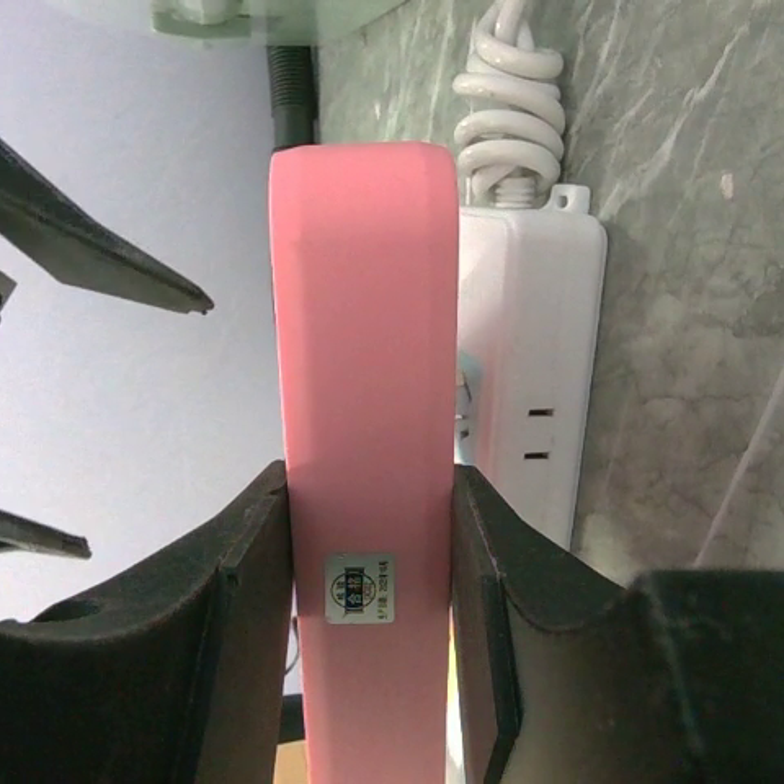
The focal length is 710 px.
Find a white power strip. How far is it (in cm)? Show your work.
Position in the image: (531, 252)
Endpoints: (471, 362), (592, 367)
Apparent span = √((592 - 471)² + (367 - 362)²) = 121 px
Real span ≈ 3.4 cm
Depth = focal length × real span / apparent span = 710 × 3.4 / 121 = 20.0 cm
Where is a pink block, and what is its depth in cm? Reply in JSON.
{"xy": [363, 196], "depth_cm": 11.3}
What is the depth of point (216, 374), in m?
0.80
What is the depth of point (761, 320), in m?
0.14
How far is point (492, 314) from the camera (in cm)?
19.3
